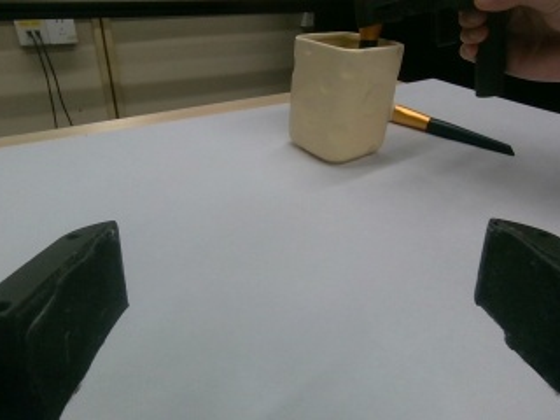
Distance of the surface at (172,147) from the lens? [millimetres] Number only.
392
Which one is more in the foreground, the surface at (263,210) or the surface at (490,373)?
surface at (490,373)
What distance separates the surface at (340,25) from the camera? [millimetres] Number only.
1386
For this image, is the camera closer to the surface at (284,83) or not, when compared with the surface at (445,279)?
Nope
How far is the surface at (261,18) from me, looking through this camera? [millimetres] Number only.
1631
